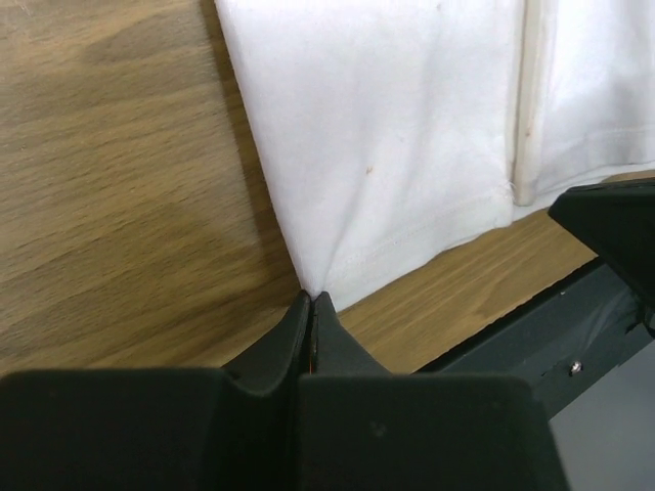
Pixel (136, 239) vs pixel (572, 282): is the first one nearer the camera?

Yes.

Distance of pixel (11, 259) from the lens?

4.5 inches.

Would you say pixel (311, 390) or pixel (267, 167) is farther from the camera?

Pixel (267, 167).

